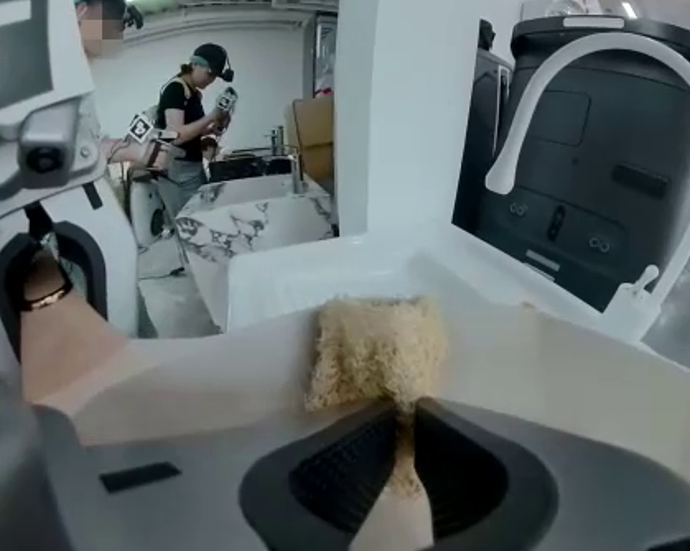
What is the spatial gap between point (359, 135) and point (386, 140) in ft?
0.197

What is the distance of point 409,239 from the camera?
51.3cm

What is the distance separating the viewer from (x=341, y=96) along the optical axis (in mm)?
511

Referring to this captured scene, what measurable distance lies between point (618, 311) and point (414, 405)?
0.273 m

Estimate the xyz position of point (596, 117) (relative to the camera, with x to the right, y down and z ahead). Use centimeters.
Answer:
(49.4, -34.3, 28.9)

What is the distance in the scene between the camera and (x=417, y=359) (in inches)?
3.94

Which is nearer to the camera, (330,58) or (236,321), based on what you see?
(236,321)

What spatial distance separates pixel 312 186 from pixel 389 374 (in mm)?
881

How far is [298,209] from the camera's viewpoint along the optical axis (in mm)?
762

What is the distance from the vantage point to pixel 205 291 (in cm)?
78.5

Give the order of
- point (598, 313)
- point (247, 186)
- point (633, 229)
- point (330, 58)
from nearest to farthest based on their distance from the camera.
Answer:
point (598, 313)
point (633, 229)
point (247, 186)
point (330, 58)

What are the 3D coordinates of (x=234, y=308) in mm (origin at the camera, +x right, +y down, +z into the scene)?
(-152, 44, 342)

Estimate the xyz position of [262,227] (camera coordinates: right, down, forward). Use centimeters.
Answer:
(-25.0, -14.1, 75.4)

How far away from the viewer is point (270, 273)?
436 millimetres

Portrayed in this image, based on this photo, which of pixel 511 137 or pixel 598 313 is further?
pixel 598 313

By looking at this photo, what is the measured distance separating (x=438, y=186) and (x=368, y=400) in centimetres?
53.4

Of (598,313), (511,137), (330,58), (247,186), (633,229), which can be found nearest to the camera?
(511,137)

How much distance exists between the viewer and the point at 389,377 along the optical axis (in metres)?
0.102

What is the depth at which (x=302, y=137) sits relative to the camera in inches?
52.32

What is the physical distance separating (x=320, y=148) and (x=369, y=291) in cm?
122.2

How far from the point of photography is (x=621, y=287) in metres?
0.163

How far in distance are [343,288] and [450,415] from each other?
371 millimetres

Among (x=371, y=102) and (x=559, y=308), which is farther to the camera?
(x=371, y=102)
